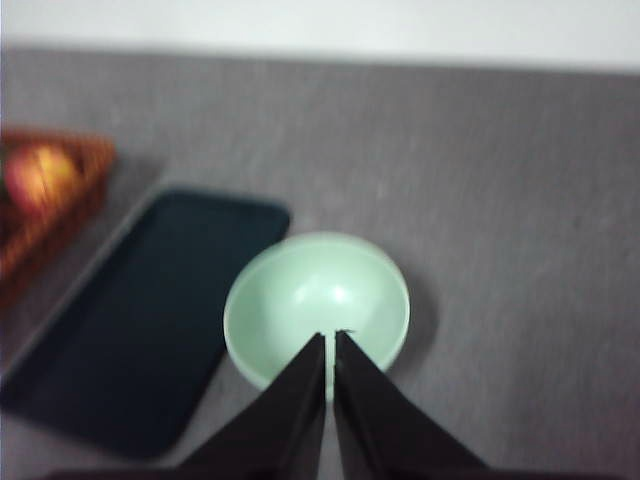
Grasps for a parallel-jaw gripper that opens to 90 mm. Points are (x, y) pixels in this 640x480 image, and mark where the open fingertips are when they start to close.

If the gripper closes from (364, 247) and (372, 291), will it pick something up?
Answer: No

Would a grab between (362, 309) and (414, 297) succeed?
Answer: Yes

